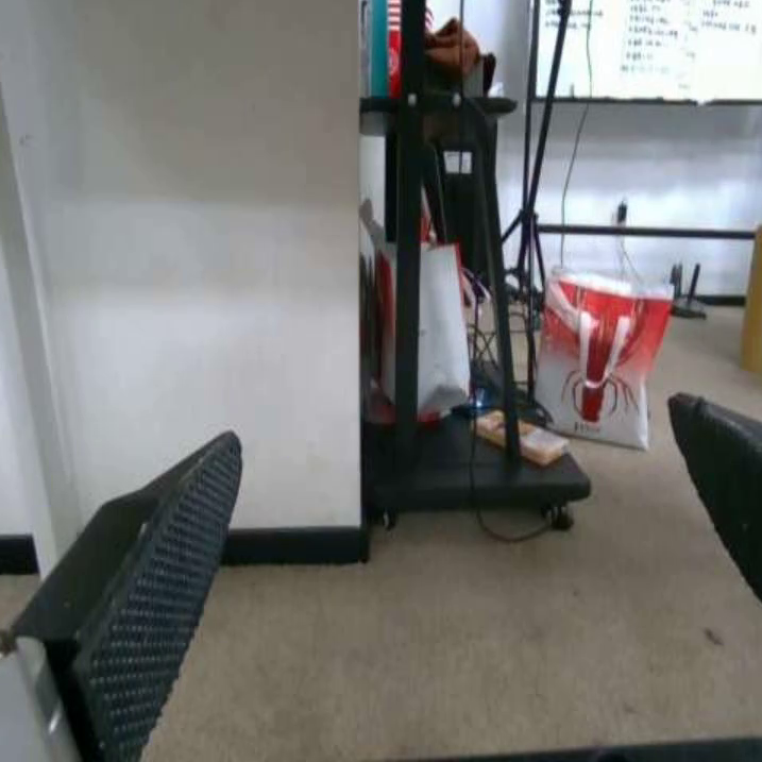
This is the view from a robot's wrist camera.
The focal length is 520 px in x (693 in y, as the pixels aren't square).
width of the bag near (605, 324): 261 mm
